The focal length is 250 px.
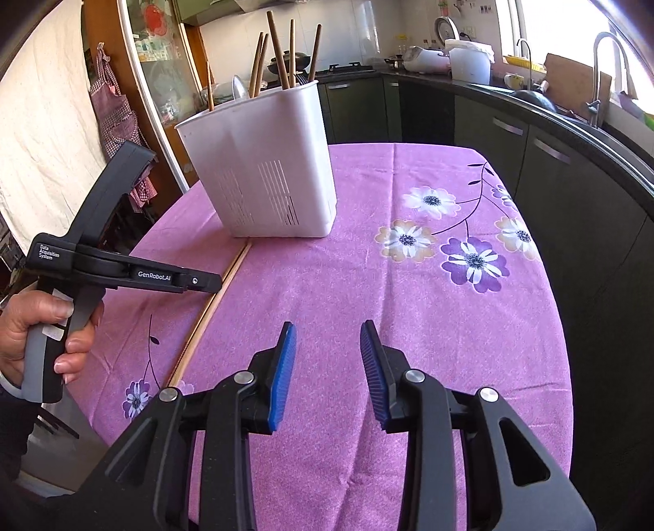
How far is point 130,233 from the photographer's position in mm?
1868

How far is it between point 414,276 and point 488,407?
0.531ft

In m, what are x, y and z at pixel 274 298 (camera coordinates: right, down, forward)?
(-0.046, 0.026, 0.226)

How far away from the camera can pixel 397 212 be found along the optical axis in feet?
0.917

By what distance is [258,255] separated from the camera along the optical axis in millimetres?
271

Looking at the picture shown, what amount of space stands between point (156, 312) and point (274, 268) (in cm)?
15.1

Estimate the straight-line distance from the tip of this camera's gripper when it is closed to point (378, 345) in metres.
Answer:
0.038

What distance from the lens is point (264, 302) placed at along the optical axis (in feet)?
0.737

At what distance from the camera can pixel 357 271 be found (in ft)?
0.757

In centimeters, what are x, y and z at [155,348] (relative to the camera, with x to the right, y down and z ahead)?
(-17.3, 8.1, 20.6)

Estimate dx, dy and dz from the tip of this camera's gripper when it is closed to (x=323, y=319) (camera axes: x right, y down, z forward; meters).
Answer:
(-0.003, 0.004, 0.073)

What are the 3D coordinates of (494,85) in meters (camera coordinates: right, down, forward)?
(0.794, -0.862, 0.734)

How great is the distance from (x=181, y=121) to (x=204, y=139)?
144.8 centimetres

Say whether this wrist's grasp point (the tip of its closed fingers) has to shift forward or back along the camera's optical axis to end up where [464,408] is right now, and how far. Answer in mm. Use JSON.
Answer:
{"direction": "back", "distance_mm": 63}

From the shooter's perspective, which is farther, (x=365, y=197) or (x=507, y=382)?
(x=365, y=197)

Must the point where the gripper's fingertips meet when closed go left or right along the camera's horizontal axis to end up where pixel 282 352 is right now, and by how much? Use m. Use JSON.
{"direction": "left", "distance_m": 0.018}

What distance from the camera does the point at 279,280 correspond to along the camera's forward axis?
240 millimetres

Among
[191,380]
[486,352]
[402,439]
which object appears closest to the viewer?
[402,439]

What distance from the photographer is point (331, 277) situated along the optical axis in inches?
9.09

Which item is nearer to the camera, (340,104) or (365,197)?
(365,197)

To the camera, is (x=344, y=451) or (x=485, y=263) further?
(x=485, y=263)

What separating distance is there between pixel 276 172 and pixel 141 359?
0.235 meters

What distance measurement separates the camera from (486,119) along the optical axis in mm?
583

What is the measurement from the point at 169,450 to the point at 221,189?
25.0 cm

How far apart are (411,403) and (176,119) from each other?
167.0cm

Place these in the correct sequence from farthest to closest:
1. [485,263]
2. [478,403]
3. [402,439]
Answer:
[485,263]
[402,439]
[478,403]

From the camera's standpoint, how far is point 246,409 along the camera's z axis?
0.214 ft
